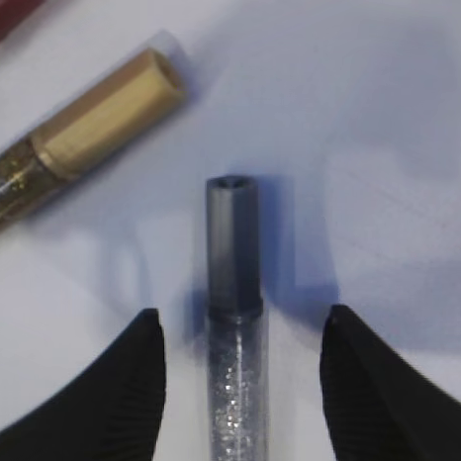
In the wrist view, how should the gripper be shifted to sit in line with the silver glue pen at (233, 298)? Round it. left 0.00m, up 0.01m
